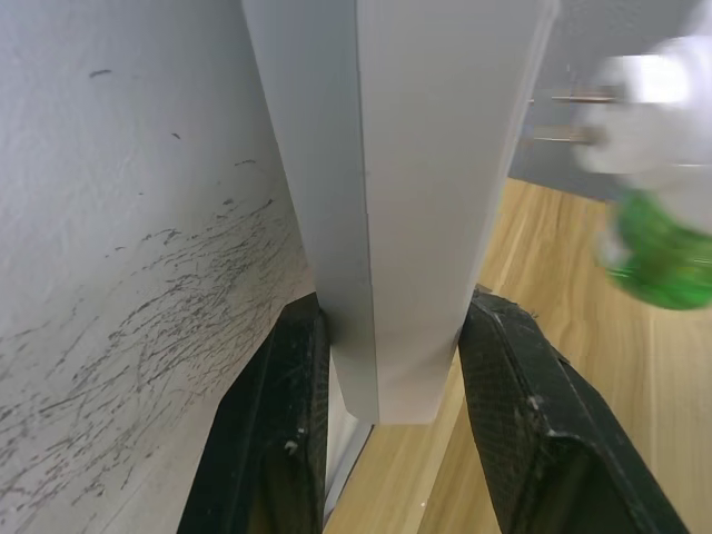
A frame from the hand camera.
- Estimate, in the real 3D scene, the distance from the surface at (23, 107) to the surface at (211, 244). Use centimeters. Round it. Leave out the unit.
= 5
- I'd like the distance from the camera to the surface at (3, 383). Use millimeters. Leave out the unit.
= 74
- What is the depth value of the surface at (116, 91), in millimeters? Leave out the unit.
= 72
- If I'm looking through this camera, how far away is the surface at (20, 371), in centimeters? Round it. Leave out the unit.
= 8
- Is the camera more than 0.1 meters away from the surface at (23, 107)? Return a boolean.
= False
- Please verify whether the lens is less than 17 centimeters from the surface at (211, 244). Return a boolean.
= True
